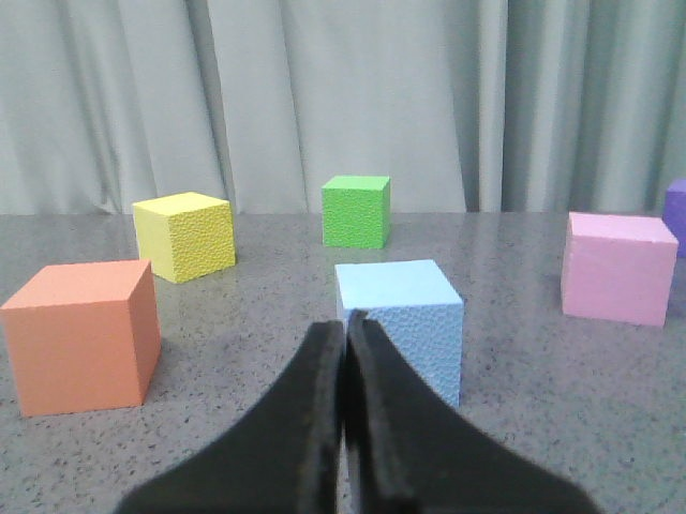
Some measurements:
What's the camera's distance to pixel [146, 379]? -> ~29.7 cm
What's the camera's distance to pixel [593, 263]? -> ~35.9 cm
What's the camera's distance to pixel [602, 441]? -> ~25.1 cm
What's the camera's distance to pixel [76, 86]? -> ~63.6 cm
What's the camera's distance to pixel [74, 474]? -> ~23.7 cm
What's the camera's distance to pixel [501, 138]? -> ~63.1 cm
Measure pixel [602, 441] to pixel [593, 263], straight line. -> ~14.1 cm
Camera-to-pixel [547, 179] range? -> ~64.3 cm
